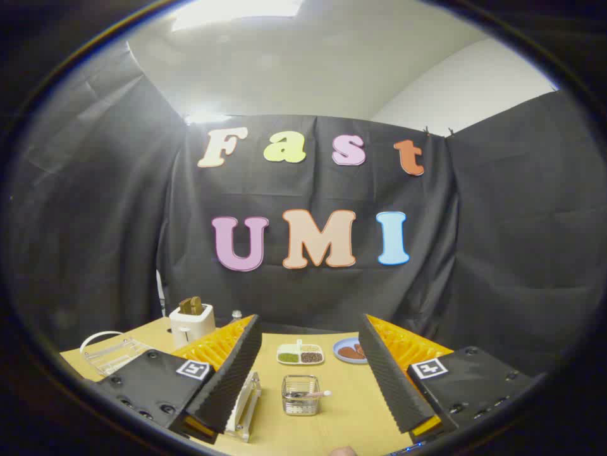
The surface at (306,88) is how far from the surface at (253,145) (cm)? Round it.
176
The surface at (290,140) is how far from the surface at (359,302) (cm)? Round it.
110
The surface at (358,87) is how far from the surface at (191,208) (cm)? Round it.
255
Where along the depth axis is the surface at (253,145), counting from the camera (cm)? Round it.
114
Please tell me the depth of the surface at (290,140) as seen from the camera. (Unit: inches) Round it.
45
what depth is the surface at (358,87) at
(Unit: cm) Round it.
200
